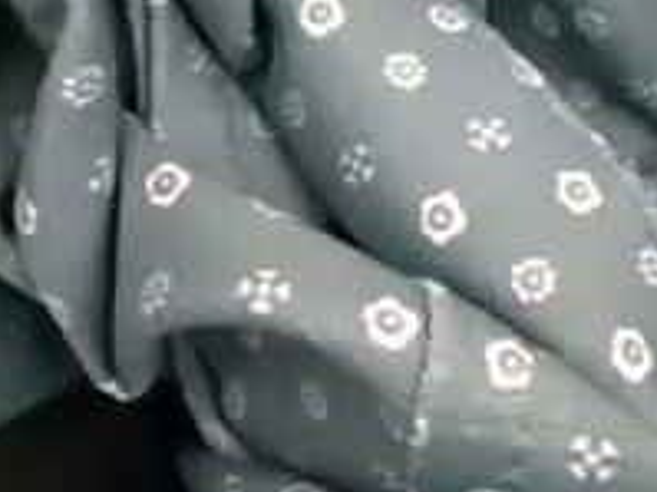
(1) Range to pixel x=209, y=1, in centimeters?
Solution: 9
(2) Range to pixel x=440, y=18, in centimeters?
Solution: 9
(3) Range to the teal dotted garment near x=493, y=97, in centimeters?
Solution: 8
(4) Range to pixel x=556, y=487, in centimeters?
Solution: 8
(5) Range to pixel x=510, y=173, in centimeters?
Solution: 8
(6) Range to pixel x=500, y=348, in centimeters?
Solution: 8
